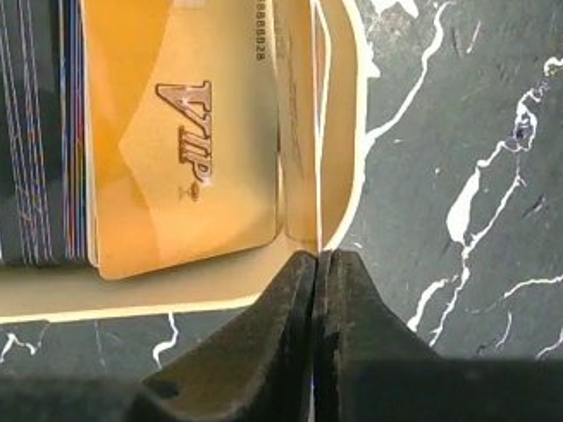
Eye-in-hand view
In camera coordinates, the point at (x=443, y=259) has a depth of 244 millimeters.
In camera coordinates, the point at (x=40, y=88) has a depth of 174 millimeters.
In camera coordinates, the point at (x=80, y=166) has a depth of 180 millimeters.
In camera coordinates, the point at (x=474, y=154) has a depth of 232 millimeters.
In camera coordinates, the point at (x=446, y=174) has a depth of 233 millimeters.
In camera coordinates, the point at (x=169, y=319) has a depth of 235 millimeters.
